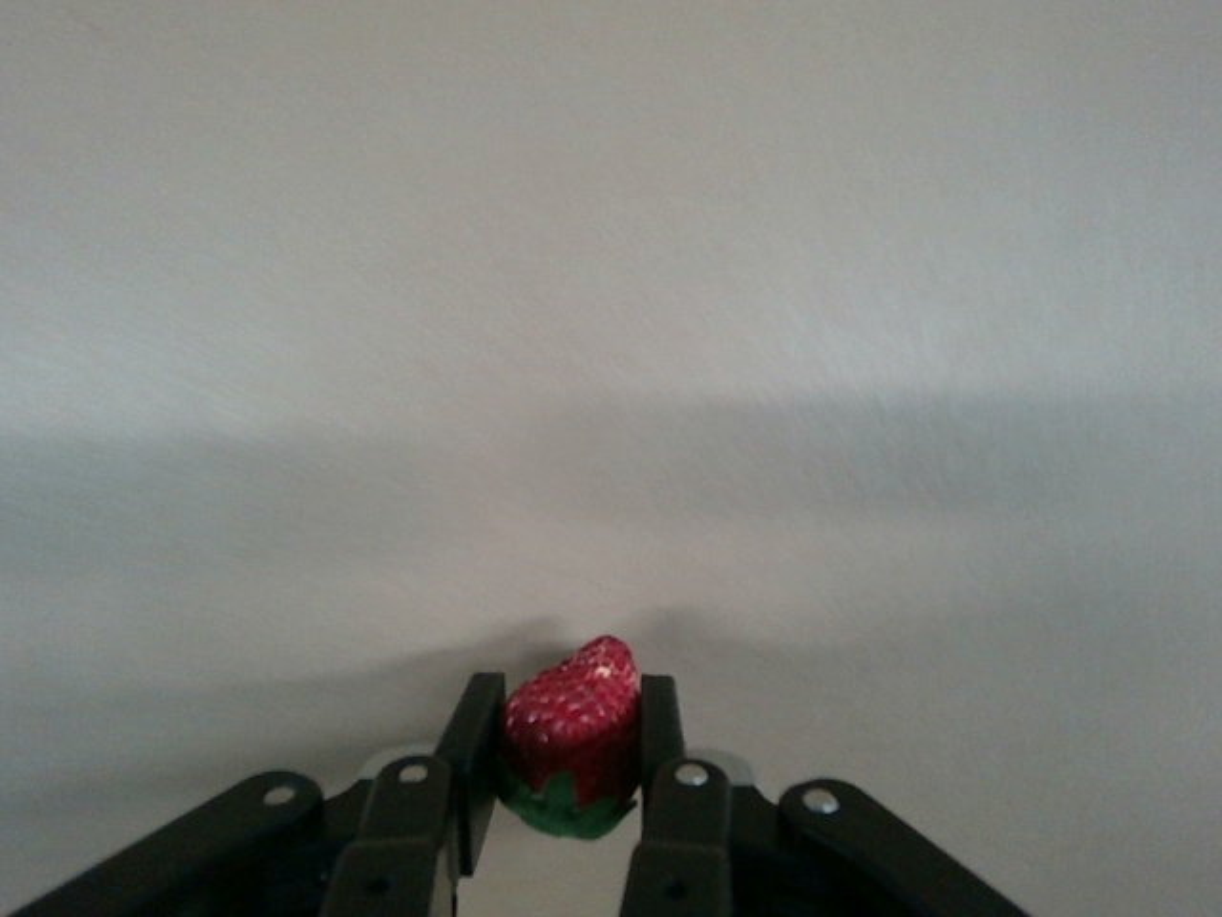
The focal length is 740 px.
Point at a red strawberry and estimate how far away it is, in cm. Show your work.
Position in the image: (569, 725)
Edge pixels: (568, 658), (568, 835)
Span in the image = 835 − 658 = 177 px
Real span ≈ 3.2 cm
Depth = focal length × real span ÷ span in the image = 740 × 3.2 ÷ 177 = 13.4 cm
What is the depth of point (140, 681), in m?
0.169
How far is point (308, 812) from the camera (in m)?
0.107
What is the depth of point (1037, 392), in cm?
18.7
